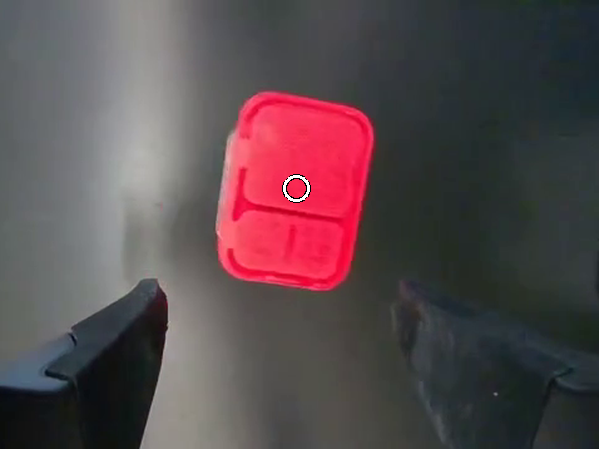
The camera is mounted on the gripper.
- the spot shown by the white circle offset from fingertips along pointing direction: 0.033 meters
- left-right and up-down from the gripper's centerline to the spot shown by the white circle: right by 0.008 meters, up by 0.023 meters
